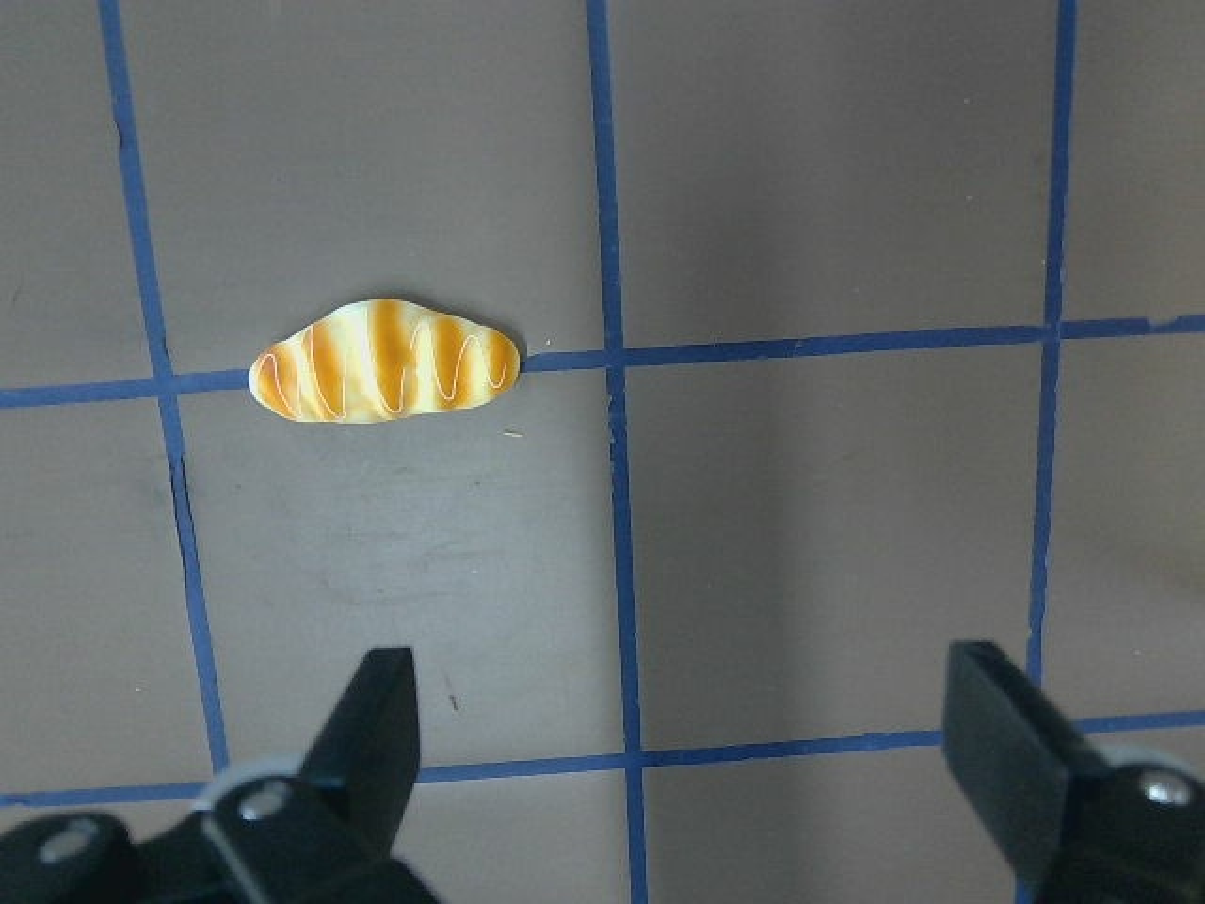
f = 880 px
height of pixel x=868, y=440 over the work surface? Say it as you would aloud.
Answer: zero millimetres
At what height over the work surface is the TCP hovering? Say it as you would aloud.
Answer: three hundred thirty-one millimetres
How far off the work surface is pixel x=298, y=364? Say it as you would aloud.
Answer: thirty-one millimetres
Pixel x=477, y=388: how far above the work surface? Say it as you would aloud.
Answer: twenty-five millimetres
